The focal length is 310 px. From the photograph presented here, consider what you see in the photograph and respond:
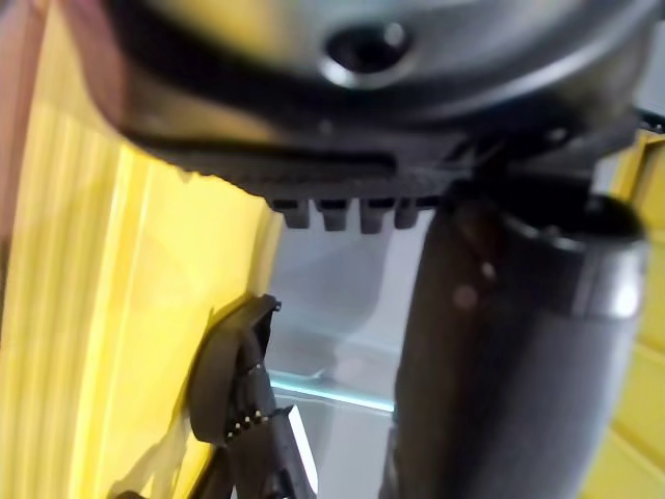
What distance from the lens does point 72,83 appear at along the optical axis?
11.5 centimetres

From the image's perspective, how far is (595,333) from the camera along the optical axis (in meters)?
0.043

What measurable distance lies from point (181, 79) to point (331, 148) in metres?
0.023

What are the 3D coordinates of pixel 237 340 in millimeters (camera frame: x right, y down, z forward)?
(-107, 73, 306)

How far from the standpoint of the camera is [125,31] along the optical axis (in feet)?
0.132

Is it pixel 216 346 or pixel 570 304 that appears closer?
pixel 570 304

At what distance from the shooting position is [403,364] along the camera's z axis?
0.068 m

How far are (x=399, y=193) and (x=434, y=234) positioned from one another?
0.019 metres

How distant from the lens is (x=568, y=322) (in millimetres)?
43

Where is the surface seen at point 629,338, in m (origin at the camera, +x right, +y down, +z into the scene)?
(0.040, 0.010, 0.044)

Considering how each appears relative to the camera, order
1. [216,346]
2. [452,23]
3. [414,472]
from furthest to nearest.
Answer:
1. [216,346]
2. [414,472]
3. [452,23]

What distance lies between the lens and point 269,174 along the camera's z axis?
0.208ft

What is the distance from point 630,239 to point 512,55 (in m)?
0.029

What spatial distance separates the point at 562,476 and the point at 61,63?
189mm

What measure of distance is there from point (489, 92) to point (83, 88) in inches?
5.76

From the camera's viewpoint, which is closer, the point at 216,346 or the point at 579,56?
the point at 579,56

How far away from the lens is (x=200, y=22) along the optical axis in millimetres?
40

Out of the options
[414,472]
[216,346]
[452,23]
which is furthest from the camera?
[216,346]

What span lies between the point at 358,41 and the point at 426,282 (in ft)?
0.131

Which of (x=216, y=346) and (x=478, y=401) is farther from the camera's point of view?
(x=216, y=346)

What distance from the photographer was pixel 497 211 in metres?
0.047

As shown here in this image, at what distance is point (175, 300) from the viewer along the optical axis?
0.687 ft

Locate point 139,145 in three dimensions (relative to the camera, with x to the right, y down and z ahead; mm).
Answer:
(-36, -21, 55)
